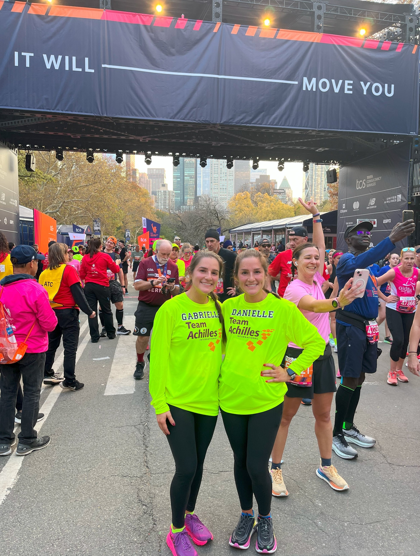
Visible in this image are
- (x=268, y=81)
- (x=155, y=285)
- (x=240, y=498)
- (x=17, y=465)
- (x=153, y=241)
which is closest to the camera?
(x=240, y=498)

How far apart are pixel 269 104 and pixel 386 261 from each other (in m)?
6.27

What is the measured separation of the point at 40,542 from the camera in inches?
97.0

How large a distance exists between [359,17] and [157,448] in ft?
50.0

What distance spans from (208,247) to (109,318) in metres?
3.43

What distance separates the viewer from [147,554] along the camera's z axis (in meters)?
2.36

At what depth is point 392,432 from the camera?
4098 mm

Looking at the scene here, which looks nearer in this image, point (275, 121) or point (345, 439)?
point (345, 439)

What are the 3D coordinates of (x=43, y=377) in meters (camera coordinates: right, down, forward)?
(-2.05, 1.22, 4.77)

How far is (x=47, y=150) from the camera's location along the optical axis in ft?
47.6

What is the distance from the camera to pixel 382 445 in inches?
150

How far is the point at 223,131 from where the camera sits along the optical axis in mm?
12742

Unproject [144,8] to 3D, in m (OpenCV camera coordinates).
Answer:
(-2.38, -9.76, 14.02)

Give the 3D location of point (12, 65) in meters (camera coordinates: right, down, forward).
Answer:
(-5.10, -5.49, 10.03)

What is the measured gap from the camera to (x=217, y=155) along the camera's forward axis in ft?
51.6

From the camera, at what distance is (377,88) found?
38.5 feet

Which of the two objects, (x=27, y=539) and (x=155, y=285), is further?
(x=155, y=285)

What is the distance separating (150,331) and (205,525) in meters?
3.40

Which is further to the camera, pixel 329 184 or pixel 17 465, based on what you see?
pixel 329 184

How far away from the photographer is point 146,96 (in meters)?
10.7

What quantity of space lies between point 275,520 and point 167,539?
30.5 inches

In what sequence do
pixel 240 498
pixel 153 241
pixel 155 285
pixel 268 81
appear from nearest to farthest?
pixel 240 498 → pixel 155 285 → pixel 268 81 → pixel 153 241

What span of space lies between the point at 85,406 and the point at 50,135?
12.0m
